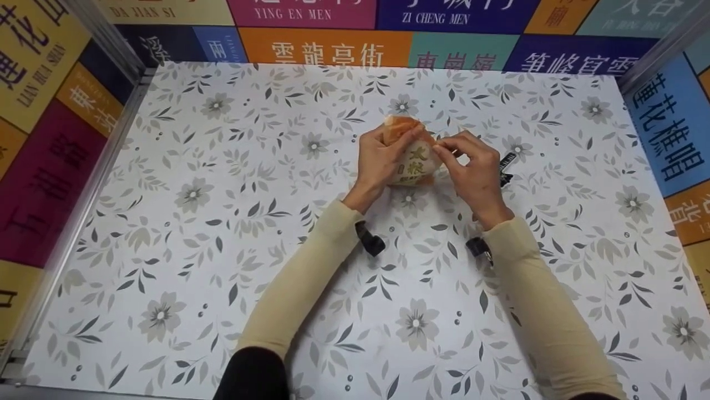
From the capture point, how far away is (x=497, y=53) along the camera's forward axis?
65.4cm

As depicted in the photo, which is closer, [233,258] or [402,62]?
[233,258]

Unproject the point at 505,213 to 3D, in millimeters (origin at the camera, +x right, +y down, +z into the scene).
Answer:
(236, 13, 437)

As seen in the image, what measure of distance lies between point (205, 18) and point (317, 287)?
615 millimetres

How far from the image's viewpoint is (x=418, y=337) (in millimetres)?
464

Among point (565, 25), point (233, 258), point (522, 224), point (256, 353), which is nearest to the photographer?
point (256, 353)

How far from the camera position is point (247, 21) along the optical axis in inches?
24.60

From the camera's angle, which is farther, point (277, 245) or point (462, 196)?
point (277, 245)

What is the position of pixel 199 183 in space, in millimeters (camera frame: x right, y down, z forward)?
(-295, -42, 582)

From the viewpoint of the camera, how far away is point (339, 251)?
0.432 m

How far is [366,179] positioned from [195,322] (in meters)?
0.361

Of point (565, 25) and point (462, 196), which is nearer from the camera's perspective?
point (462, 196)

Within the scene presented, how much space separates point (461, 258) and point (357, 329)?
0.713 ft

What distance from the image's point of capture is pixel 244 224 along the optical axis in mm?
545

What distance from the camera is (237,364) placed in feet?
1.254

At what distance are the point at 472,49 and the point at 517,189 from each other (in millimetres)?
332

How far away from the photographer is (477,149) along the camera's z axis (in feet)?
1.403

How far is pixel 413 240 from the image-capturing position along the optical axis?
527mm

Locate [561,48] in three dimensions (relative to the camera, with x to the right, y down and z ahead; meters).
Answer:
(0.461, -0.338, 0.632)

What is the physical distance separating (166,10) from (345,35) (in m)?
0.378

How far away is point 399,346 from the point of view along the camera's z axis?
458 millimetres

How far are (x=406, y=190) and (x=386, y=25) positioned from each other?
0.351 m

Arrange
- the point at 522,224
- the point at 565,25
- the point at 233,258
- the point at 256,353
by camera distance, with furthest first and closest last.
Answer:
1. the point at 565,25
2. the point at 233,258
3. the point at 522,224
4. the point at 256,353
